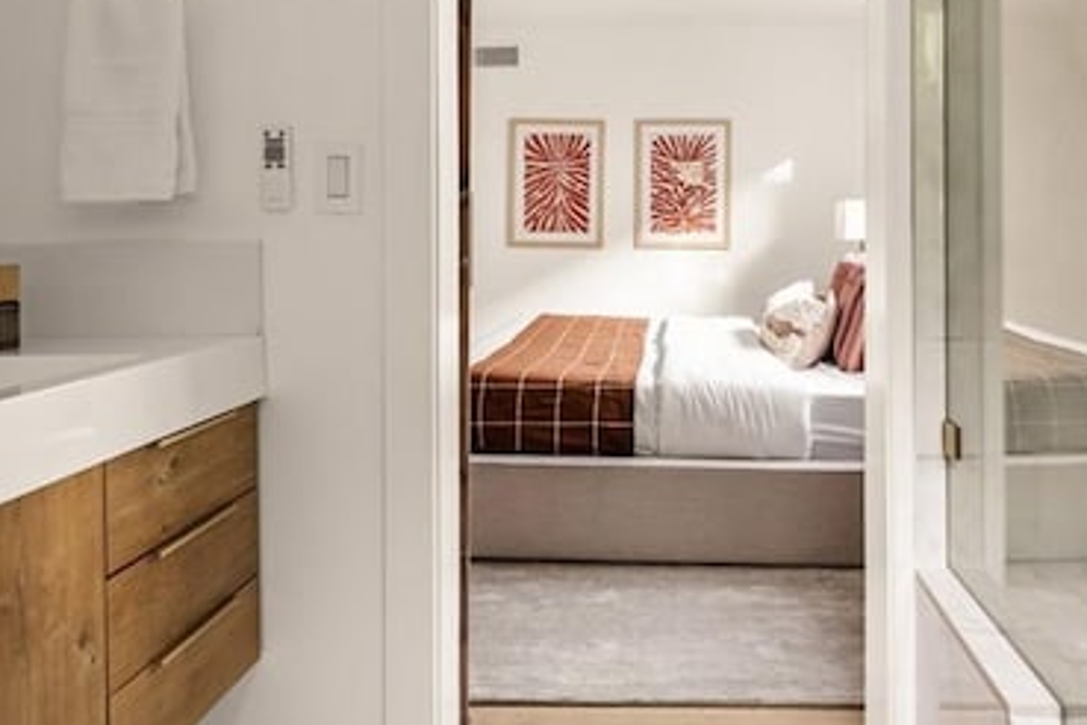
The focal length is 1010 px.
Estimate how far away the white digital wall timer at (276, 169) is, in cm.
173.9
